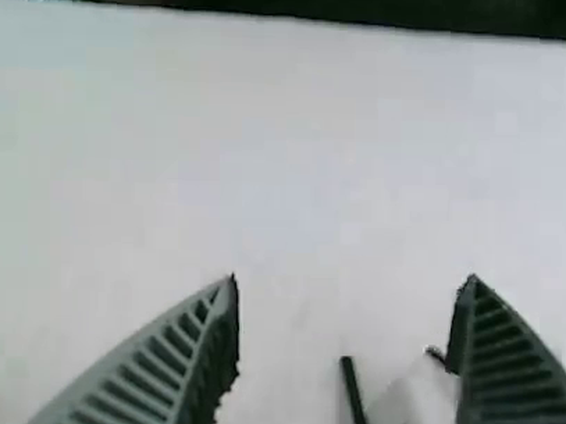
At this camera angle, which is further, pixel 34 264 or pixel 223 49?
pixel 223 49

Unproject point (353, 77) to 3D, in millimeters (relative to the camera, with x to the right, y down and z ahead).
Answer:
(40, -76, 353)

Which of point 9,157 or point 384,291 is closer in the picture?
point 384,291

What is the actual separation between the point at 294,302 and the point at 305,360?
0.026 meters

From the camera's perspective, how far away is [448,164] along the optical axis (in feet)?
1.017

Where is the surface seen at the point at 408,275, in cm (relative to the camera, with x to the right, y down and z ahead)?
(5.2, 2.7, 27.0)

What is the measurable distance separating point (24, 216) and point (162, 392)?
212 mm

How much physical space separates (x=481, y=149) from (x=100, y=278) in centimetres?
19.1

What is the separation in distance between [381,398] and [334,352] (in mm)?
29

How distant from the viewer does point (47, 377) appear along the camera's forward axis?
0.233m

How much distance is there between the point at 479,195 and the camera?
298 mm

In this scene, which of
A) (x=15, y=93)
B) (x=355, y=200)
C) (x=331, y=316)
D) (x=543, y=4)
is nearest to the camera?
(x=331, y=316)

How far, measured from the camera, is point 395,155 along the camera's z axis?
1.030 ft

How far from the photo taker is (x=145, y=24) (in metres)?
0.388

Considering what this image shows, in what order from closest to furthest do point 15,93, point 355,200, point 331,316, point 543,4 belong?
point 331,316
point 355,200
point 15,93
point 543,4

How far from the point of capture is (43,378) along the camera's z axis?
0.764 ft

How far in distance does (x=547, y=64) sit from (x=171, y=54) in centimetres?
21.5

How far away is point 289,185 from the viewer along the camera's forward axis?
0.300 metres

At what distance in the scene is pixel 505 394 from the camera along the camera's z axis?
9.7 centimetres

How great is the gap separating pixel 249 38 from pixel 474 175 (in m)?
0.159

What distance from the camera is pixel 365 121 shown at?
329mm

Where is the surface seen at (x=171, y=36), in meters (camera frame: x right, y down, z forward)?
(-0.068, -0.107, 0.378)
